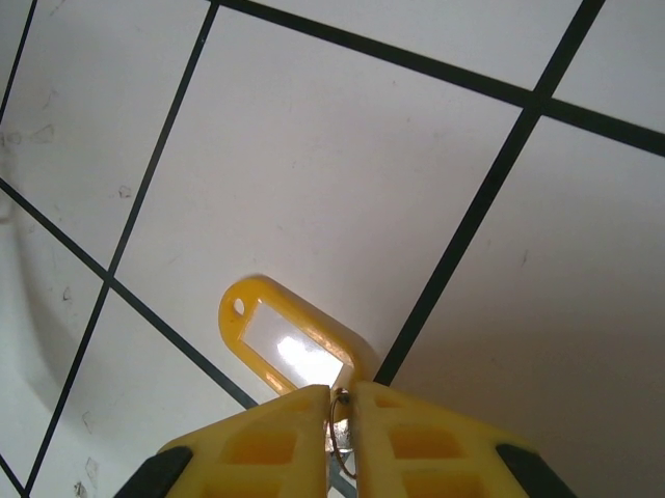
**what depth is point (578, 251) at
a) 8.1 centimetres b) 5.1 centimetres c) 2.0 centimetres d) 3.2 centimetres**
a

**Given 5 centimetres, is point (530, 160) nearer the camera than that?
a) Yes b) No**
b

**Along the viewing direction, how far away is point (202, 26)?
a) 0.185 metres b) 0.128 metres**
b

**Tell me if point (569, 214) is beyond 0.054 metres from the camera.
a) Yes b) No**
a

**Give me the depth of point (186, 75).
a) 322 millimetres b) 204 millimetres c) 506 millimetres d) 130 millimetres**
d

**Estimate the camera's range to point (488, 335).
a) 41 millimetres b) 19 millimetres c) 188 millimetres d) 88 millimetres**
d

